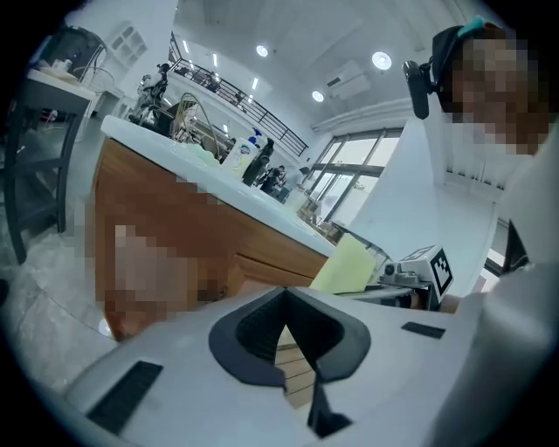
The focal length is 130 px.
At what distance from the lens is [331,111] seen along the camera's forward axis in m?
4.390

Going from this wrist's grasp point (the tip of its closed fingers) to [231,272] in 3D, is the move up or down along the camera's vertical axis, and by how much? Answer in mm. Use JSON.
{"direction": "down", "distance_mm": 45}

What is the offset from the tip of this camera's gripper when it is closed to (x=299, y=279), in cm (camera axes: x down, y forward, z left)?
(8.9, 19.8, -3.5)

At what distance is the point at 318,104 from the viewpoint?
4.411 metres

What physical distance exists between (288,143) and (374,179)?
4.226 meters

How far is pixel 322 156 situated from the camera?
16.937 ft

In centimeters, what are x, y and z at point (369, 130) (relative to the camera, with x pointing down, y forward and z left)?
(-323.7, 360.5, -308.0)

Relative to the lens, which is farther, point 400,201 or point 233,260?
point 400,201

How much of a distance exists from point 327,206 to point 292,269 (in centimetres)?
374.7

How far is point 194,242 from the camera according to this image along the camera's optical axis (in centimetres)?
19.1

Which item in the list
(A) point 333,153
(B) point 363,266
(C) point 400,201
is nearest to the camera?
(B) point 363,266

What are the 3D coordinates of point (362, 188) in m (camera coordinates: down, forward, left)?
(-0.874, 3.036, -2.088)

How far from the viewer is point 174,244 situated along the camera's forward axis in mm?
181

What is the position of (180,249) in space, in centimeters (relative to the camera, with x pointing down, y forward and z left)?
(4.6, 18.8, 17.0)

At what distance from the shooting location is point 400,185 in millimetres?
1978

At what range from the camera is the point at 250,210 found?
20.1 centimetres

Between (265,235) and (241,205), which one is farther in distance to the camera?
(265,235)

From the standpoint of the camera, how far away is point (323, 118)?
490.3 centimetres

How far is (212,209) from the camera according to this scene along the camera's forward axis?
0.182 m

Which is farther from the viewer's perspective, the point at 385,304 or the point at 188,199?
the point at 188,199

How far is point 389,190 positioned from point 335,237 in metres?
1.450

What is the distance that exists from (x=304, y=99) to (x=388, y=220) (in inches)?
226.31

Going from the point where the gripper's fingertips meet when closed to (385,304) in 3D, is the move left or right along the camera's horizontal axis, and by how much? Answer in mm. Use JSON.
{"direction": "right", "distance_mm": 110}

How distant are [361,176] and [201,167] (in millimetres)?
4012

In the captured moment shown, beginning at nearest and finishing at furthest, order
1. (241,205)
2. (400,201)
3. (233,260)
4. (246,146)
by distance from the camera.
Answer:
(241,205)
(233,260)
(246,146)
(400,201)

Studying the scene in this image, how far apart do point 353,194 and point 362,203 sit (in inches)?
17.58

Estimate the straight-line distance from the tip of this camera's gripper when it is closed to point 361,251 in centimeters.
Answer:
10.0
